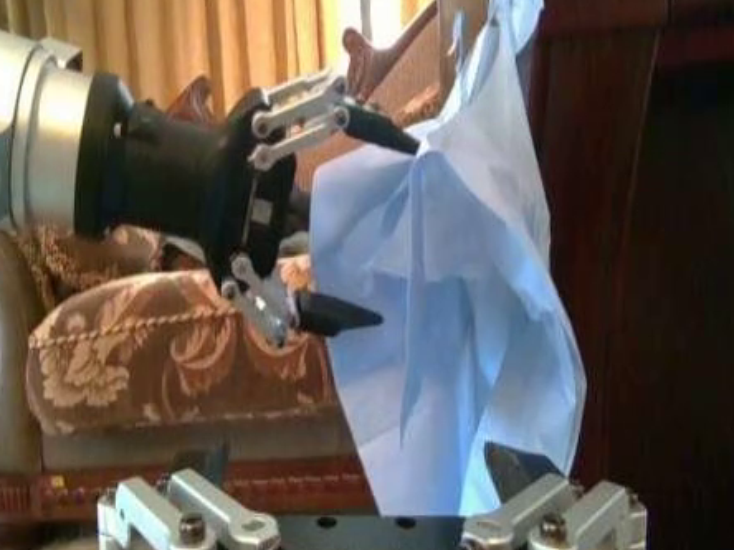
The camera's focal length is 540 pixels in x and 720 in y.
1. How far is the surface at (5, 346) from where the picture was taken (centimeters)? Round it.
Roughly 111 cm.
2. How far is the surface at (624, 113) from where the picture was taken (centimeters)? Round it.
Roughly 31 cm.
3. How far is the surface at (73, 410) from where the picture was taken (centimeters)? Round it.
Roughly 104 cm.
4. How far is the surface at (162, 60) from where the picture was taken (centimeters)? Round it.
Roughly 261 cm.
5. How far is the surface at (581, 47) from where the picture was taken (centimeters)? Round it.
Roughly 30 cm.
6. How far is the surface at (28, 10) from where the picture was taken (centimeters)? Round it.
Roughly 254 cm.
